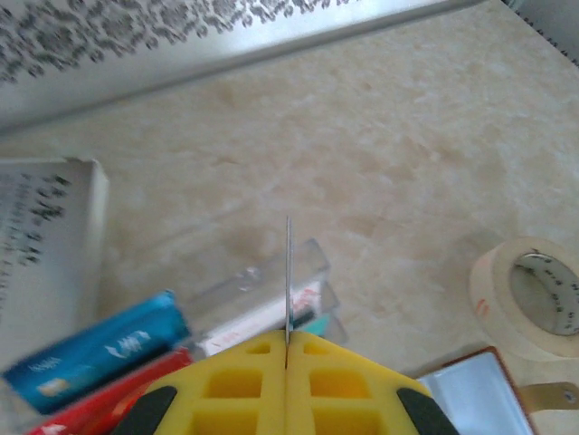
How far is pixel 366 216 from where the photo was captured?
15.11 inches

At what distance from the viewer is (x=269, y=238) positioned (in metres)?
0.355

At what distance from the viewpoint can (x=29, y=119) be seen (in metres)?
0.379

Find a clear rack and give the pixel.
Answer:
(271,290)

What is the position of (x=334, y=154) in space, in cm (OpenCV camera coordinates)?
(5.9, -7.6, 41.4)

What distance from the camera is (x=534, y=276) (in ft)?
1.243

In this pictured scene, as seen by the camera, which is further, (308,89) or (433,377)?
(308,89)

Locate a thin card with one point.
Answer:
[288,272]

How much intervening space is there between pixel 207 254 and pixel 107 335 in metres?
0.149

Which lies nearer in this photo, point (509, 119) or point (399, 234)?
point (399, 234)

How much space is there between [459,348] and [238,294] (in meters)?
0.233

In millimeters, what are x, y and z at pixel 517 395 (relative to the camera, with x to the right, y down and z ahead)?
(206, 155, 311)

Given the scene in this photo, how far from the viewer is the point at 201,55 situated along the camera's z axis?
1.426ft

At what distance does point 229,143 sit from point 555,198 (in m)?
0.402

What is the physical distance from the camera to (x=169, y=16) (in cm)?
37.6

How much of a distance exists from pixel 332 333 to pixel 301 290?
10.4cm

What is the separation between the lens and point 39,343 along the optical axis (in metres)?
0.249

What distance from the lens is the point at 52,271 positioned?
27.1 cm

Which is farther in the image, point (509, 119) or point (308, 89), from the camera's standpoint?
point (509, 119)
